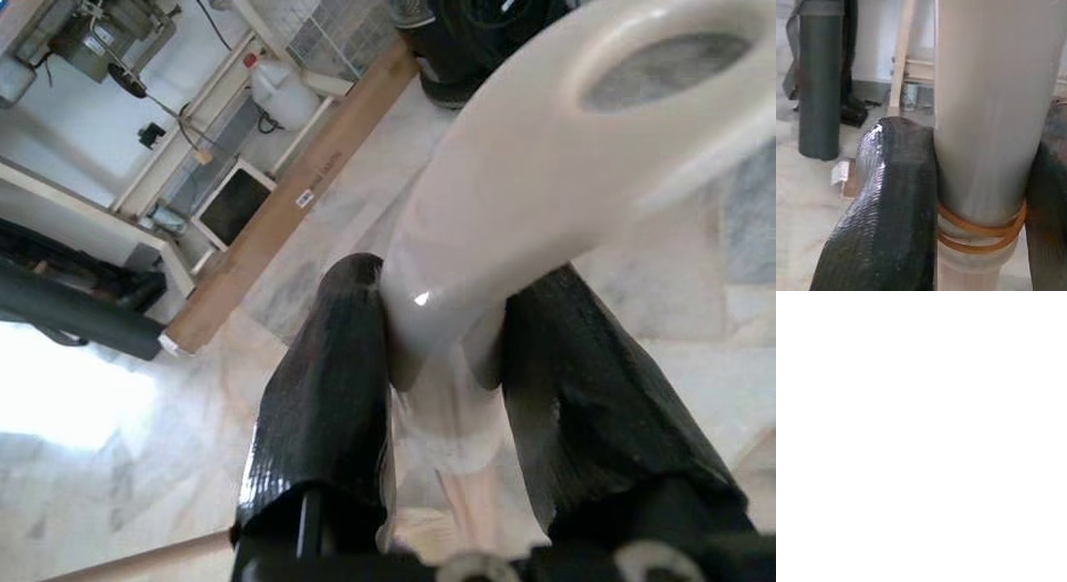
What's the range from the camera to the point at (950, 236) (cm)? Leave out the unit.
10
please estimate depth for the point at (990, 245)
Measure in cm. Leave out the unit.
10
What depth would a depth sensor at the camera report for the beige broom handle at (980, 105) (cm)? Leave out the unit.
7
Determine whether the point at (996, 209) or the point at (778, 263) is closer to the camera.
point at (996, 209)
